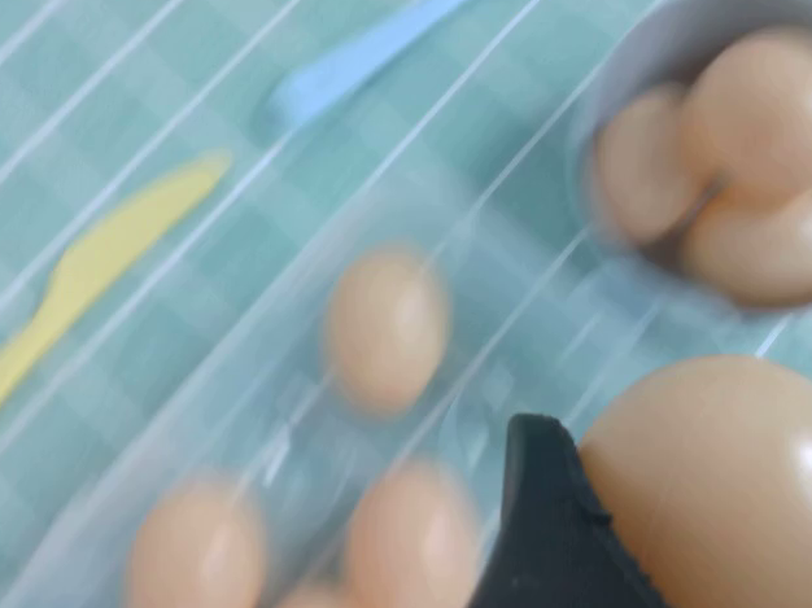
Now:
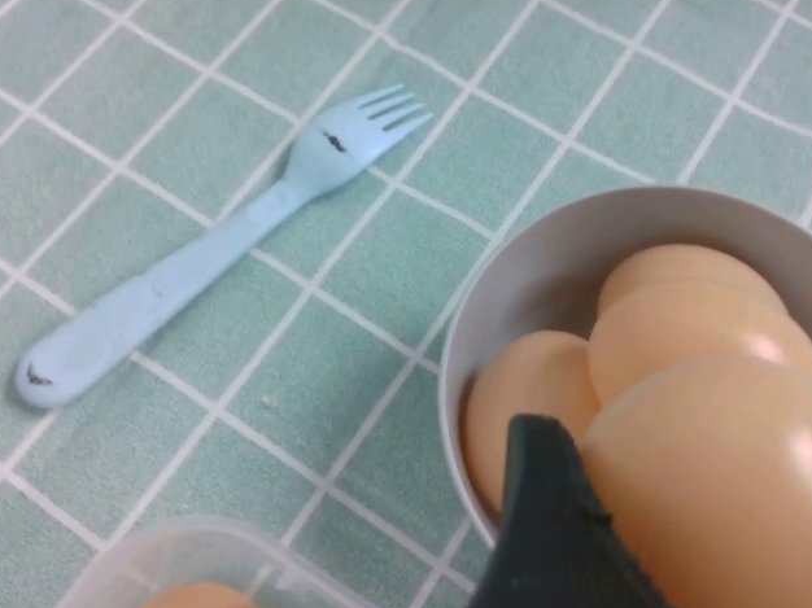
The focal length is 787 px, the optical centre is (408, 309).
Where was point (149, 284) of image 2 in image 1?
[356, 51]
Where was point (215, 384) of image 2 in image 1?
[400, 131]
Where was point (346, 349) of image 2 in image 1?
[499, 113]
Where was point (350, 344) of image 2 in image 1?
[502, 110]
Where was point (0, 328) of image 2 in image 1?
[243, 80]
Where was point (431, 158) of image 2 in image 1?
out of view
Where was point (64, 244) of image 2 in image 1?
[288, 20]
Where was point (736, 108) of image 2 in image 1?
out of view
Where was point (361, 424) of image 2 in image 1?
[506, 168]
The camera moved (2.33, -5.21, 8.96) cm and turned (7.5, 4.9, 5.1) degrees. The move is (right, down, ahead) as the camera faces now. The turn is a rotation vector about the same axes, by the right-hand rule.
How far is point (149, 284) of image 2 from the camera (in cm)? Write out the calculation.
Match in image 1: (356, 51)
Lens distortion: small
With the camera's turn undone = (356, 51) rotated by (-7.5, -4.9, -5.1) degrees = (273, 167)
Shift in x = 273 - 149 = 124 px
Pixels from centre = 273 - 408 = -135 px
Depth = (focal length * move right - pixels from centre * move ahead) / shift = (787 * 2.33 - (-135) * 8.96) / 124 = (1833.71 - (-1209.6)) / 124 = 3043.31 / 124 = 24.5 cm
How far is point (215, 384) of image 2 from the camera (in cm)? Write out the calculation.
Match in image 1: (400, 131)
Lens distortion: small
With the camera's turn undone = (400, 131) rotated by (-7.5, -4.9, -5.1) degrees = (322, 240)
Shift in y = 240 - 384 = -144 px
Pixels from centre = 240 - 309 = -69 px
Depth = (focal length * move down - pixels from centre * move ahead) / shift = (787 * (-5.21) - (-69) * 8.96) / (-144) = (-4100.27 - (-618.24)) / (-144) = -3482.03 / (-144) = 24.2 cm
